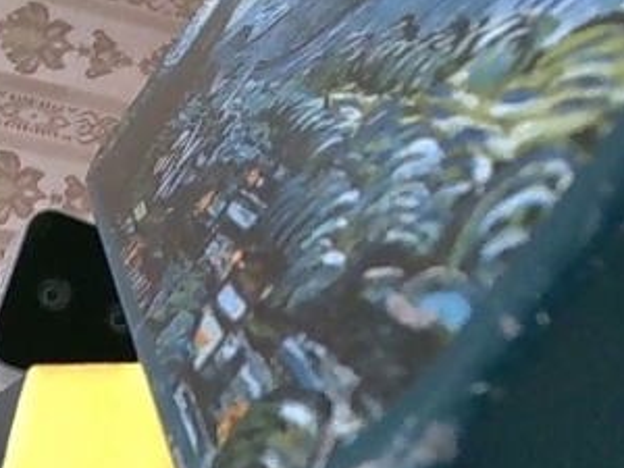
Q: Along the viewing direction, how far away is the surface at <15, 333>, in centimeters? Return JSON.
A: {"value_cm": 18.4}
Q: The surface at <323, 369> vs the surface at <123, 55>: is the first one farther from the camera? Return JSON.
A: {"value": false}
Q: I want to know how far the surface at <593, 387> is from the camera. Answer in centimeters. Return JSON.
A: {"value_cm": 4.9}
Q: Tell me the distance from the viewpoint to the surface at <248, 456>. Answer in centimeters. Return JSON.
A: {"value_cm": 6.2}
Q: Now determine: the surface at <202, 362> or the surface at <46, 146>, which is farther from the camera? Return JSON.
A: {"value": "surface at <46, 146>"}
